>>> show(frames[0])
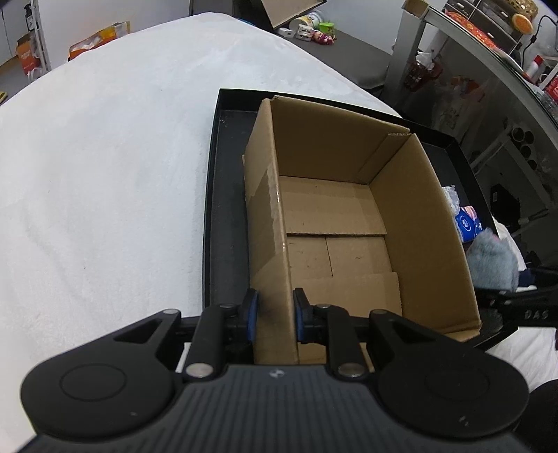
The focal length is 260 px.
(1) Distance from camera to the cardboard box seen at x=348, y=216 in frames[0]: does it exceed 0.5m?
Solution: no
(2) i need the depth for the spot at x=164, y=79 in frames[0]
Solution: roughly 0.334m
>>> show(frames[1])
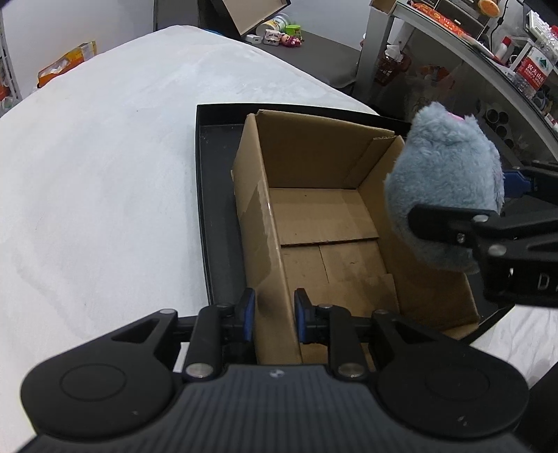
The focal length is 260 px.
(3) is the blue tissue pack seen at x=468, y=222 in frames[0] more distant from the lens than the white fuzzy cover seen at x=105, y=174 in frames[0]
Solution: yes
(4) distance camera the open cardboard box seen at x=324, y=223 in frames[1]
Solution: roughly 0.263m
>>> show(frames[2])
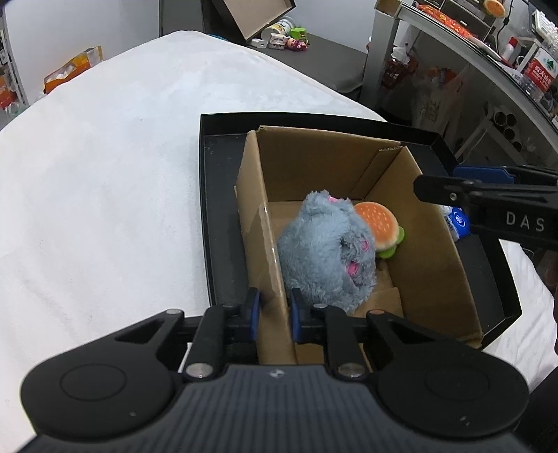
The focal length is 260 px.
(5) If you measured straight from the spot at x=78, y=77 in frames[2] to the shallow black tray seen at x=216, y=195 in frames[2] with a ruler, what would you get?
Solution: roughly 0.485m
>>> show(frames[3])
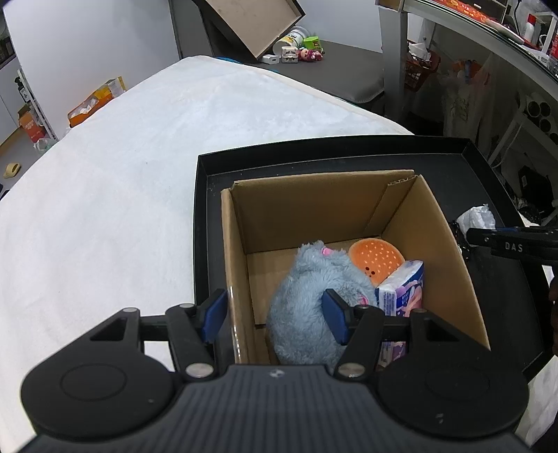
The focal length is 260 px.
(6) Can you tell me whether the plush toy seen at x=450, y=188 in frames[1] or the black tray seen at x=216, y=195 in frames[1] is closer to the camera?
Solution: the plush toy
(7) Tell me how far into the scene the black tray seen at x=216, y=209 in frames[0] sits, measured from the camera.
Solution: roughly 0.247m
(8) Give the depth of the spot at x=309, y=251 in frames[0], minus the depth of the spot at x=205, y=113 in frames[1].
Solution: -0.071m
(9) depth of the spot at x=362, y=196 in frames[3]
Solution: roughly 0.199m
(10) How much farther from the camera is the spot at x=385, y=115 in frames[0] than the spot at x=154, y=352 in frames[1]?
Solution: 0.277m
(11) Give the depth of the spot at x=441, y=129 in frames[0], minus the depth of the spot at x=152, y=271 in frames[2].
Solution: 0.389m
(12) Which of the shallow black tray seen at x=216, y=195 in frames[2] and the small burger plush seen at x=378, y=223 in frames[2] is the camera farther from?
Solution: the shallow black tray
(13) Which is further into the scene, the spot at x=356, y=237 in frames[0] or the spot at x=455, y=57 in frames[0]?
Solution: the spot at x=455, y=57 in frames[0]
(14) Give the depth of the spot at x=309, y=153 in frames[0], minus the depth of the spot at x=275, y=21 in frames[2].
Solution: -0.404m
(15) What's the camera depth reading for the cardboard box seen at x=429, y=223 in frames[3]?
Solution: roughly 0.175m
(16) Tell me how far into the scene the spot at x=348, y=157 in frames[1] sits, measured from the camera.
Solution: roughly 0.244m
